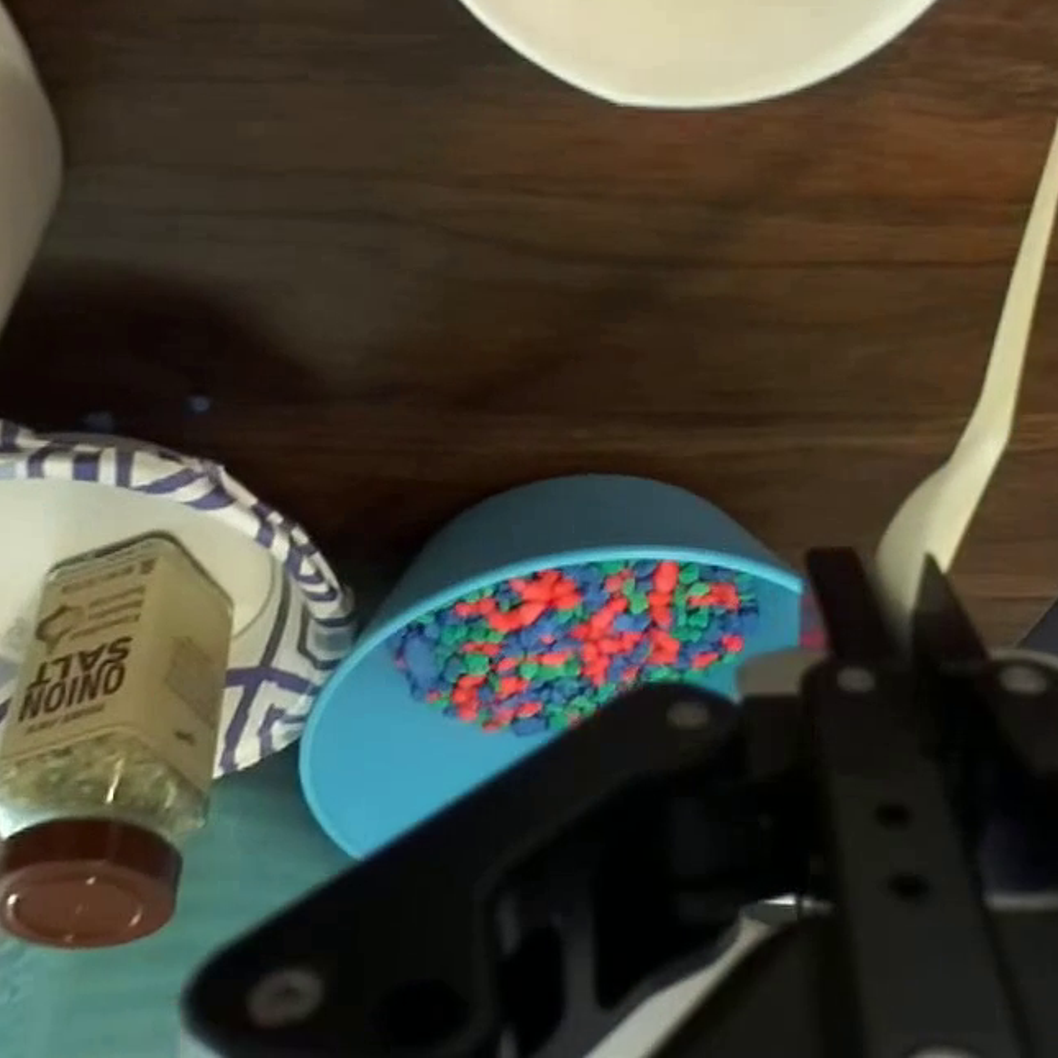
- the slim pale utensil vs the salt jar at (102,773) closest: slim pale utensil
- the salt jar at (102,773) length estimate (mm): 115
